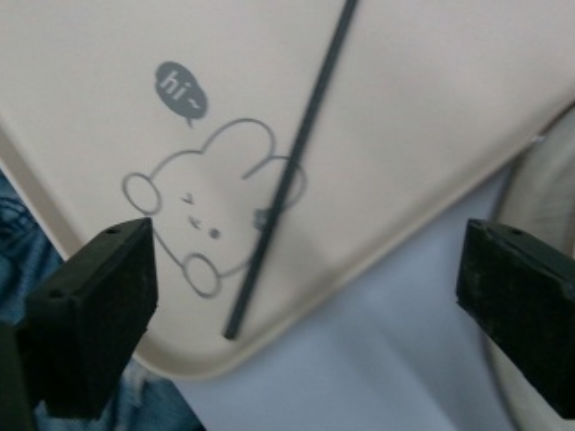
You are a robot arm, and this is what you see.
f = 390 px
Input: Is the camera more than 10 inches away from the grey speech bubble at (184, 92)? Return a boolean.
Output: false
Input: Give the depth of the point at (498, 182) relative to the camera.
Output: 6.7 inches
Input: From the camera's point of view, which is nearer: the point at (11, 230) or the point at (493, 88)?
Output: the point at (493, 88)
